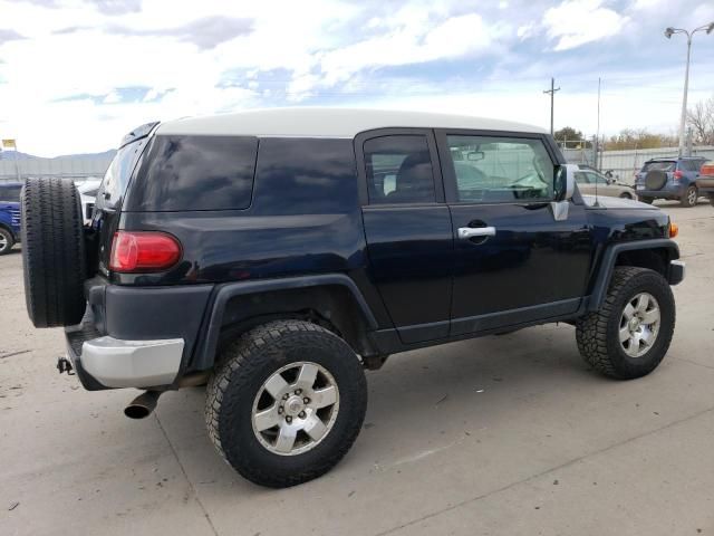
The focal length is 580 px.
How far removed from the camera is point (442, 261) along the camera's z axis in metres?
3.32

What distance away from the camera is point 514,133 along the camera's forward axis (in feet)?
12.7

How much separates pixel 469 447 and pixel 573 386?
1.26 metres

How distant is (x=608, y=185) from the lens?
57.1 feet

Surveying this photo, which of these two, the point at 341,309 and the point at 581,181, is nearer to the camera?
the point at 341,309

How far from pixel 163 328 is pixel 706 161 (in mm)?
20616

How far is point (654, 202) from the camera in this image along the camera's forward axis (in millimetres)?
20781

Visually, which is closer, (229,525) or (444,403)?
(229,525)

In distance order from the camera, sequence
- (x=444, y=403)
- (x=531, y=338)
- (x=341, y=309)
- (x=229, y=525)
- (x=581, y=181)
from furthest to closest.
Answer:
(x=581, y=181), (x=531, y=338), (x=444, y=403), (x=341, y=309), (x=229, y=525)

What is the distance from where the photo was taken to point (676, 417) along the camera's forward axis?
3648 mm

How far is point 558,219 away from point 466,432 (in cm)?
148

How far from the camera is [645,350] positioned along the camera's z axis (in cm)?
427

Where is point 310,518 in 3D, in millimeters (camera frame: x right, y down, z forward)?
(-217, 1174, 2742)

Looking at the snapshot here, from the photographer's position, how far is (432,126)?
346 cm

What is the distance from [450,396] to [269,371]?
69.2 inches

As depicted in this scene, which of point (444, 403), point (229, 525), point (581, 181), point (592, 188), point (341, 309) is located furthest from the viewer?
point (581, 181)

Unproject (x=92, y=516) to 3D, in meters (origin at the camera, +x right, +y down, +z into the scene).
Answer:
(-1.27, 1.19, 2.81)

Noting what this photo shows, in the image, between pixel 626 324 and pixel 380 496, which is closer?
pixel 380 496

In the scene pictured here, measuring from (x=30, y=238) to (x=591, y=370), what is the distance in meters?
3.88

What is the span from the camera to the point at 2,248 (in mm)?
12305

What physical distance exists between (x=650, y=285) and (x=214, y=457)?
3205mm

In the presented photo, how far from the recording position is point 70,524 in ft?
9.03

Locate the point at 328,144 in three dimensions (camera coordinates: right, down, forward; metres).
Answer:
(-0.15, -0.65, 3.10)
